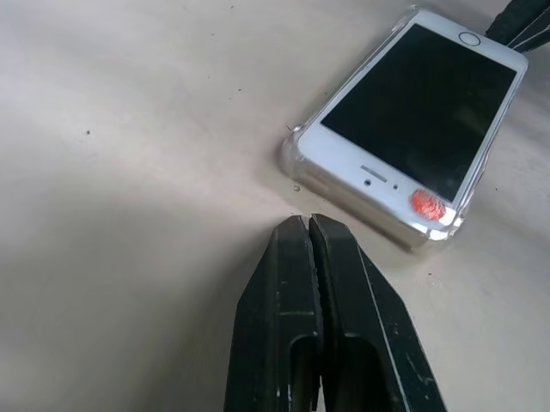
To blur out the red sticker located at [428, 206] for privacy, which half of the image should I blur, right or left? right
To set a sponge in the same half of the image as the white smartphone located at [394, 149], should the robot put it in the left or right half? right
